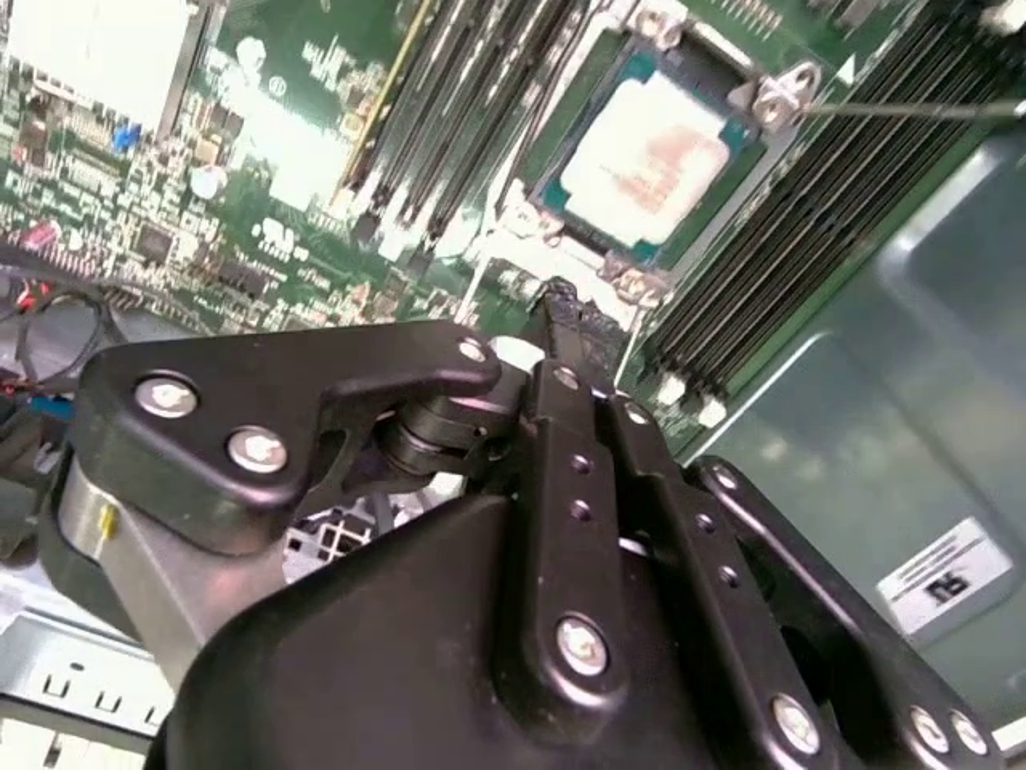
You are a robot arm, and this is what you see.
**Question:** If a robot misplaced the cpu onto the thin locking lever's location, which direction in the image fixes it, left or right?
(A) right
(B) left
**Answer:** B

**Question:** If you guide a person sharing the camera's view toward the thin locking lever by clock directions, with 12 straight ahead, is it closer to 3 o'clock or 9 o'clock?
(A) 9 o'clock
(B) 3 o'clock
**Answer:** B

